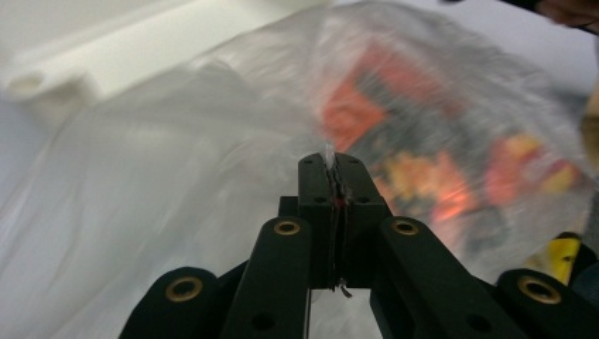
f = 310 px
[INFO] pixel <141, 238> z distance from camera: 7.9 inches
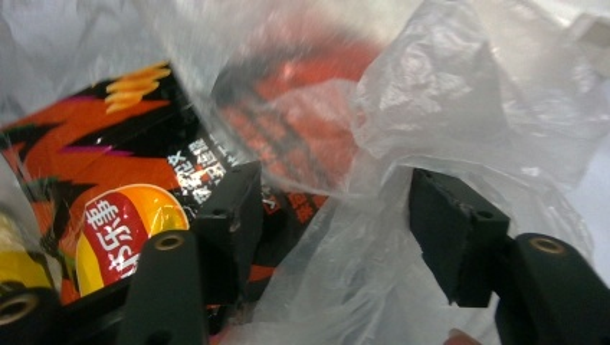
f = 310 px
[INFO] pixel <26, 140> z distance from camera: 5.0 inches
